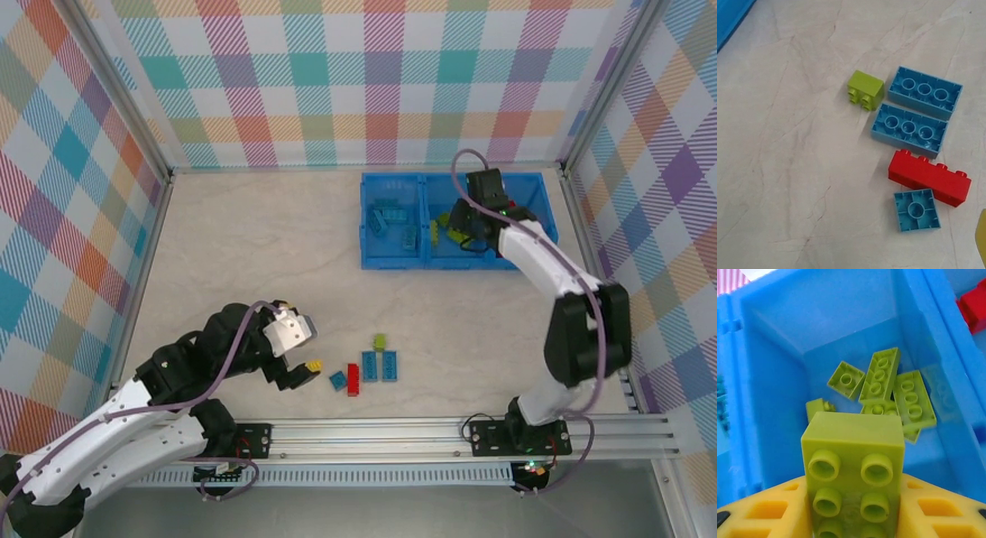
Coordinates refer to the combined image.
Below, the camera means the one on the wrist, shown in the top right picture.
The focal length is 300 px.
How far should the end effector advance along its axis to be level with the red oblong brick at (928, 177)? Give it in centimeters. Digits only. 12.8
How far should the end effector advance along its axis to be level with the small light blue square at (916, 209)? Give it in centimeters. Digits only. 12.0
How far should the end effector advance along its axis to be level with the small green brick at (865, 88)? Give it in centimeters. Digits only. 20.4
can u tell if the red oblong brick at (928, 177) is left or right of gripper right
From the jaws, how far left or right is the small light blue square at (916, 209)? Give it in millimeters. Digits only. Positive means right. 77
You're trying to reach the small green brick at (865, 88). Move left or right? right
